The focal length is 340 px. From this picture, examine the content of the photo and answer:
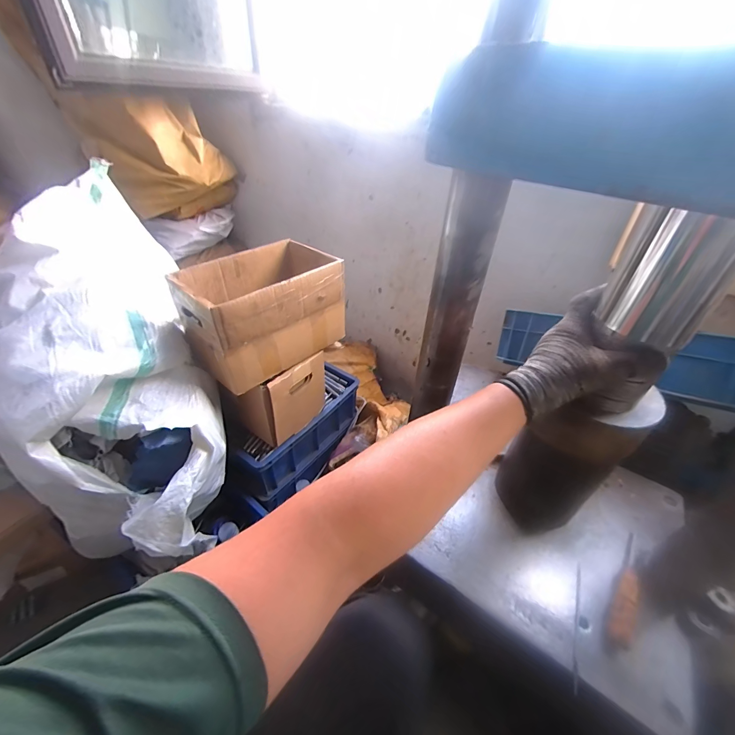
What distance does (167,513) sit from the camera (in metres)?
0.540

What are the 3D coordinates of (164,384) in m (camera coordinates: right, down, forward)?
(-0.381, 0.031, 0.631)

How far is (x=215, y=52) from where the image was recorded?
1.019m

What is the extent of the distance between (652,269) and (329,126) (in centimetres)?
107.1

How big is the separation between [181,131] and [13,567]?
124.1 cm

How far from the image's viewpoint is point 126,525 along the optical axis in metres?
0.527

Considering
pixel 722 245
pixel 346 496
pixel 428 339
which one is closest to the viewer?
pixel 346 496

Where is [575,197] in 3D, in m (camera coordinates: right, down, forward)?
(0.489, -0.400, 0.788)

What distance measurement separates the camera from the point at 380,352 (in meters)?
1.382

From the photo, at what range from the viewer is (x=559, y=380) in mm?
357

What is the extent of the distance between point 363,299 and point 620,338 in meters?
1.025

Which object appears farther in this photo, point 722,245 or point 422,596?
point 422,596

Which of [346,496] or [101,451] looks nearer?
[346,496]

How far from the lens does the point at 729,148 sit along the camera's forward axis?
0.883ft

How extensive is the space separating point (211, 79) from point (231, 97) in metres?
0.078

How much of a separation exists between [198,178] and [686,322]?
1.359 metres

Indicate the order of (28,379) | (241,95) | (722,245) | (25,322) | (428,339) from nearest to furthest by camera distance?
1. (722,245)
2. (428,339)
3. (28,379)
4. (25,322)
5. (241,95)

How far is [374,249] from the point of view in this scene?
3.836 ft

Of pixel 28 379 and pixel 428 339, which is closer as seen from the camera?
pixel 428 339

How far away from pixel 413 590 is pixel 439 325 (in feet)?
2.001

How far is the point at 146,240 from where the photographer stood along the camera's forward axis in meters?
0.929

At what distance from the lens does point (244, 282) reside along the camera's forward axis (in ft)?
2.553

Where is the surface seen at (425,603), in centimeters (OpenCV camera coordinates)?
(12.6, 51.0, 72.6)
